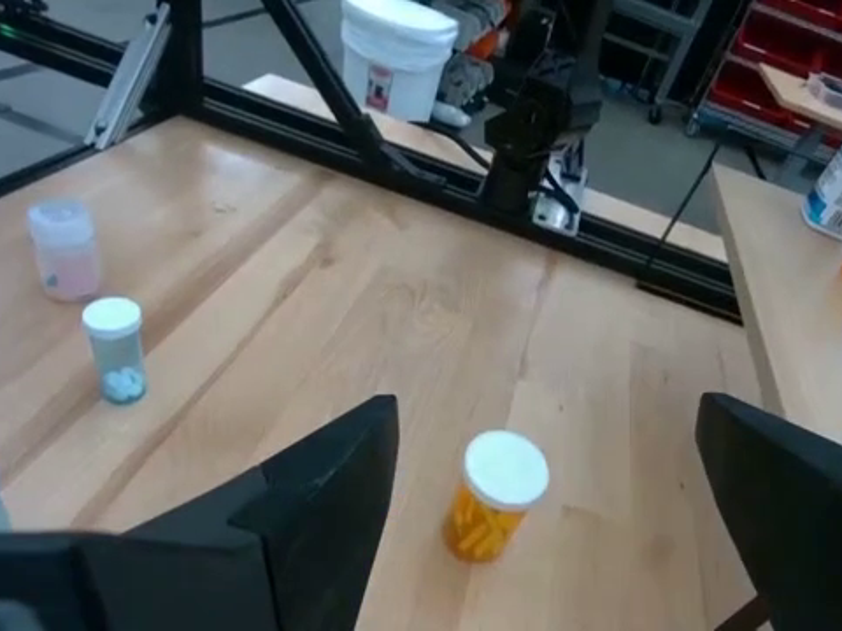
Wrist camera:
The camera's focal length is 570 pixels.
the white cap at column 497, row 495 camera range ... 0.28 metres
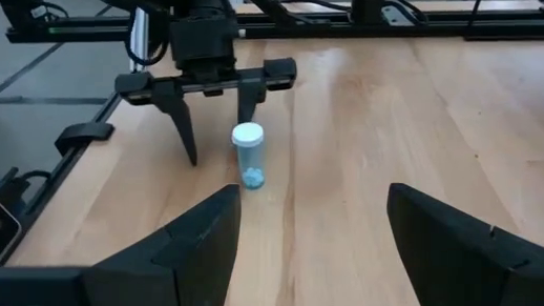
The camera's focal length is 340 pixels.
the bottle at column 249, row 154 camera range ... 0.30 metres
